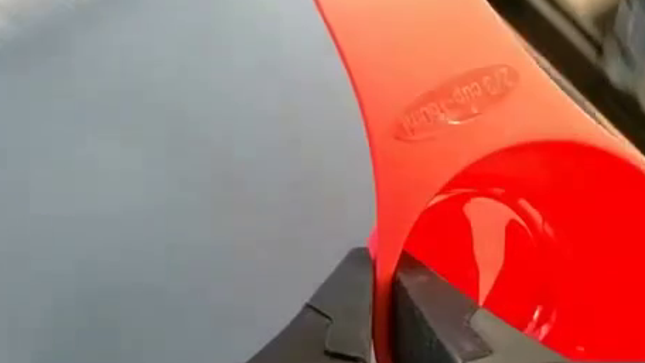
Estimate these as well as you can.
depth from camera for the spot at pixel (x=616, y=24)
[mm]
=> Around 245 mm.
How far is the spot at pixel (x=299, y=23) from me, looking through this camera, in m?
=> About 0.231 m from the camera.
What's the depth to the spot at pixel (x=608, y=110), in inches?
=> I'd say 9.4 in.
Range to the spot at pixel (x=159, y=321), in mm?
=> The spot at pixel (x=159, y=321) sits about 179 mm away.
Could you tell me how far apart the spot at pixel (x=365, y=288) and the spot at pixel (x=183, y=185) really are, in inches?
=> About 5.3 in, straight-line.
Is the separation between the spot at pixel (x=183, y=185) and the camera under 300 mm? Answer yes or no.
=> yes
